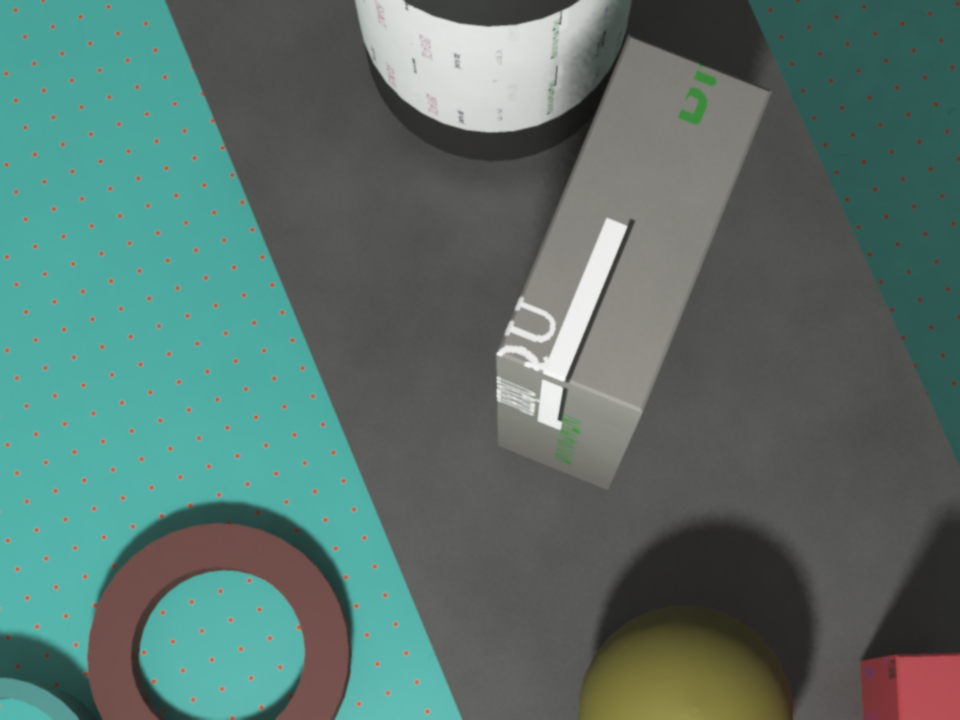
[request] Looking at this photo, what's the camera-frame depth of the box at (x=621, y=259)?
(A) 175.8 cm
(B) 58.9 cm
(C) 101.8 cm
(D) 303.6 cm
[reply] (B) 58.9 cm
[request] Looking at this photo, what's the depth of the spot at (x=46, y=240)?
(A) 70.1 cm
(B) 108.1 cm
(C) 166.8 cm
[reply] (B) 108.1 cm
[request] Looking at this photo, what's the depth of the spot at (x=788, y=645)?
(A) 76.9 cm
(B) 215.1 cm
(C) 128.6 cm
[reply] (A) 76.9 cm
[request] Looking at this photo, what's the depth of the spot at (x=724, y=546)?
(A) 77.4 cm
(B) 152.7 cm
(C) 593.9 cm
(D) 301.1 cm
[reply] (A) 77.4 cm
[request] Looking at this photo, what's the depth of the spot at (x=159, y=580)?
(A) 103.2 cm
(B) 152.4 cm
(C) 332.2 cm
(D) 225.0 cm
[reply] (A) 103.2 cm
